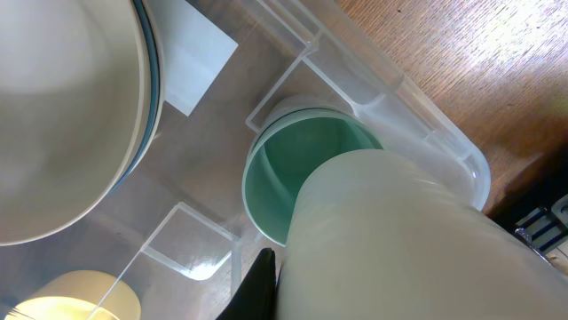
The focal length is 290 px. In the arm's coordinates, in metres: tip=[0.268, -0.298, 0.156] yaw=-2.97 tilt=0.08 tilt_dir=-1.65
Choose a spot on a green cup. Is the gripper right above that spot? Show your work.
Green cup: at (316, 133)
Spot straight below the gripper: (280, 132)
Offset right in the picture ≈ 0.029 m
Offset up in the picture ≈ -0.001 m
Picture right, in the arm's axes = (cos(yaw), sin(yaw)) = (cos(-2.97), sin(-2.97)) = (-0.985, -0.171)
Picture up, in the arm's axes = (-sin(yaw), cos(yaw)) = (0.171, -0.985)
Move = offset right × picture right + offset up × picture up = 0.029 × (-0.985, -0.171) + (-0.001) × (0.171, -0.985) = (-0.029, -0.004) m
Target = tip + move = (0.268, -0.298) + (-0.029, -0.004) = (0.239, -0.302) m
Length of the move = √((-0.029)² + (-0.004)²) = 0.029 m
Lined up (within 0.02 m)? 0.029 ≥ 0.02, so no
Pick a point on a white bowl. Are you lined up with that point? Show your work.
White bowl: at (75, 76)
Spot straight below the gripper: (280, 132)
Offset right in the picture ≈ -0.147 m
Offset up in the picture ≈ 0.046 m
Picture right, in the arm's axes = (cos(yaw), sin(yaw)) = (cos(-2.97), sin(-2.97)) = (-0.985, -0.171)
Picture up, in the arm's axes = (-sin(yaw), cos(yaw)) = (0.171, -0.985)
Move = offset right × picture right + offset up × picture up = -0.147 × (-0.985, -0.171) + 0.046 × (0.171, -0.985) = (0.153, -0.020) m
Target = tip + move = (0.268, -0.298) + (0.153, -0.020) = (0.421, -0.318) m
Length of the move = √(0.153² + (-0.020)²) = 0.154 m
Lined up (within 0.02 m)? 0.154 ≥ 0.02, so no
